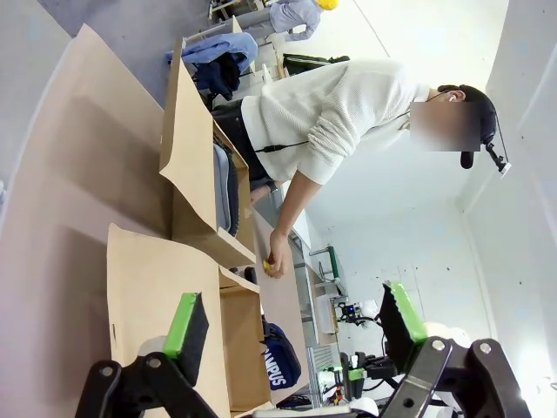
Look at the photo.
the spot at (495, 204) vs the spot at (186, 13) farther	the spot at (495, 204)
the spot at (26, 285) camera distance	23cm
the spot at (540, 320) z distance from camera	235cm
